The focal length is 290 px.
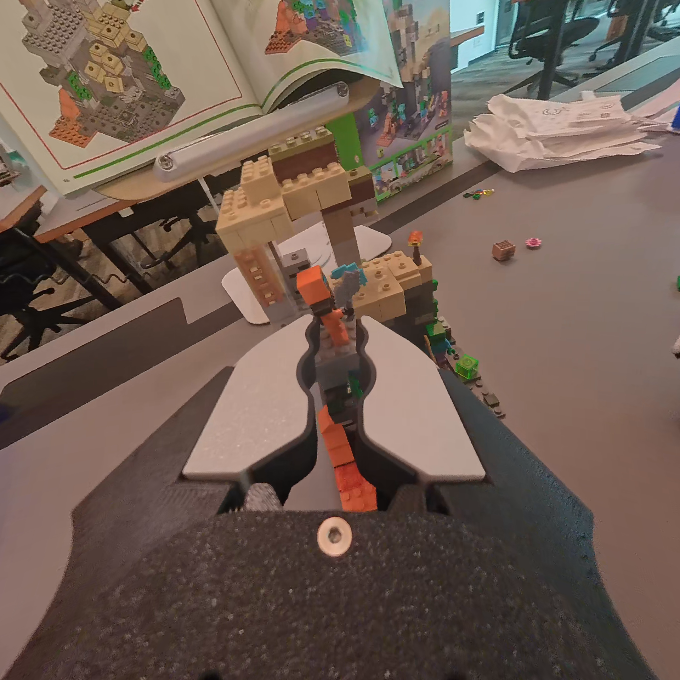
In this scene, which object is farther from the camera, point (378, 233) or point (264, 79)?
point (378, 233)

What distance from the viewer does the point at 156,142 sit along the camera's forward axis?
254 millimetres

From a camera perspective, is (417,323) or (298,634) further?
(417,323)

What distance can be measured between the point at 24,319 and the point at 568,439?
8.168ft

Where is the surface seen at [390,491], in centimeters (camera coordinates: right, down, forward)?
(1.3, 3.8, 7.1)

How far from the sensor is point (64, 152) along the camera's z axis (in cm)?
23.6

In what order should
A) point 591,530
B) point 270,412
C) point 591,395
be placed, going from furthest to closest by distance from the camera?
point 591,395 > point 591,530 > point 270,412

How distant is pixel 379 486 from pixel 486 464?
26mm

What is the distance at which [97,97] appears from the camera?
0.775 ft

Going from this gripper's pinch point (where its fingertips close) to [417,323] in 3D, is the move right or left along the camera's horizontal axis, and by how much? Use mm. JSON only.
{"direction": "right", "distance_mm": 57}

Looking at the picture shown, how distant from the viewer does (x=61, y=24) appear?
21.9cm

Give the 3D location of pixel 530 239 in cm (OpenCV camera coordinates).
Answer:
(21.3, -11.2, 32.0)

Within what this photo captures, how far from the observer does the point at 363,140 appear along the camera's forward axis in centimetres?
42.6

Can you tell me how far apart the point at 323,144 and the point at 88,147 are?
0.240 meters

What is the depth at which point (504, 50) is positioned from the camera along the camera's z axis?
14.403ft

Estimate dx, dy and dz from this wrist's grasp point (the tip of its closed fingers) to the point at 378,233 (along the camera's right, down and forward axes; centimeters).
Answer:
(5.8, -14.7, 27.3)

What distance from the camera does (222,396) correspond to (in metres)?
0.082

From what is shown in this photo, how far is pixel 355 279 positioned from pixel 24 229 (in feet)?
6.278

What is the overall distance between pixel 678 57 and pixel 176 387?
1220mm

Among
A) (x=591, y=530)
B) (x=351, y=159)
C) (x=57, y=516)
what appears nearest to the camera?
(x=591, y=530)

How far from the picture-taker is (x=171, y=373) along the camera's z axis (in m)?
0.326

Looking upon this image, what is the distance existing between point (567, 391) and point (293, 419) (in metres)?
0.220

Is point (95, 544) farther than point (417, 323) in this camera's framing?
No

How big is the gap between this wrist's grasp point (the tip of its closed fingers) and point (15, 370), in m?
0.546

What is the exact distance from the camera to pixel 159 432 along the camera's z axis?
71mm

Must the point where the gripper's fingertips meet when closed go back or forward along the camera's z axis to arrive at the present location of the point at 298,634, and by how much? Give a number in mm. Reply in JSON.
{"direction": "back", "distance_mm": 105}

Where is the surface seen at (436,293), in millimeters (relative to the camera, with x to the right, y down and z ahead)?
(104, -51, 308)
